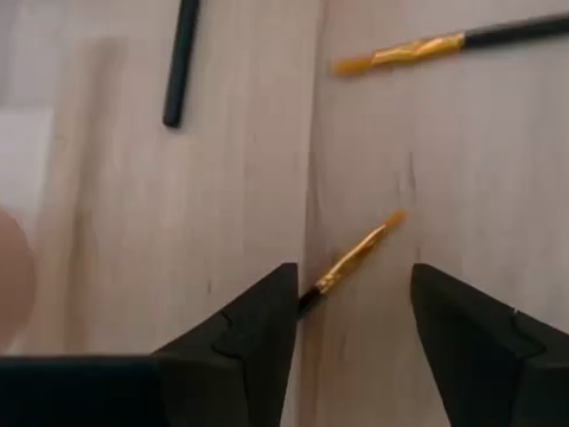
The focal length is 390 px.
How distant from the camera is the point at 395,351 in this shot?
107 mm

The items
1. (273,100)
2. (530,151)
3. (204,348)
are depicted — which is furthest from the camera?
(273,100)

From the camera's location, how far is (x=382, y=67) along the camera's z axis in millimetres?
120

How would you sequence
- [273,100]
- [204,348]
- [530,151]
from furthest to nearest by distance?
[273,100] > [530,151] > [204,348]

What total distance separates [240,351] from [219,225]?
6.6 cm

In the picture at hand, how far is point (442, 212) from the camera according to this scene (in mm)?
109

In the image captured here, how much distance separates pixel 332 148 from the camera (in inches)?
4.71

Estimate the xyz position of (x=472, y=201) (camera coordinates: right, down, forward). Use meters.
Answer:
(0.055, -0.004, 0.108)

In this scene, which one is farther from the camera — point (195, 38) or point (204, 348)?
point (195, 38)

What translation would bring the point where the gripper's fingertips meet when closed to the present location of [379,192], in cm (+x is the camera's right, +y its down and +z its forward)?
(0.8, -2.6, 0.7)

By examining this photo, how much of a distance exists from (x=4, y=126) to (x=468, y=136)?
0.161 meters

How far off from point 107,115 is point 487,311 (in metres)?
0.133

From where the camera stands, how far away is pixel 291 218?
0.119m

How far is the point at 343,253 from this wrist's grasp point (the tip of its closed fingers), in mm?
11

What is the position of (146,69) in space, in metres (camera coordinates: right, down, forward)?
(-0.047, -0.050, 0.138)

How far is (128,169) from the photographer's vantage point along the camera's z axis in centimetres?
13.4

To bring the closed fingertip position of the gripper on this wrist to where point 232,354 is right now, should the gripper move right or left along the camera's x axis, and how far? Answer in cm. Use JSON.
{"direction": "left", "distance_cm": 2.9}

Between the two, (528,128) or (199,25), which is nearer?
(528,128)

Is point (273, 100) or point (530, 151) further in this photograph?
point (273, 100)

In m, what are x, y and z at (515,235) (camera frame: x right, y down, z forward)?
(0.066, 0.006, 0.104)

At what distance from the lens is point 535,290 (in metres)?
0.101

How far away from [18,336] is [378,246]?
12.1cm

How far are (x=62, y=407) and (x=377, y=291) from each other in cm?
8.7

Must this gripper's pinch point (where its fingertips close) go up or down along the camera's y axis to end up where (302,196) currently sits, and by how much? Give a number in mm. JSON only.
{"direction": "up", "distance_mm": 25}

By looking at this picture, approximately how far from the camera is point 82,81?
144 millimetres

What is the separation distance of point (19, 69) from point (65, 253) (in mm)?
72

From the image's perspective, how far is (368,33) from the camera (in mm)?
122
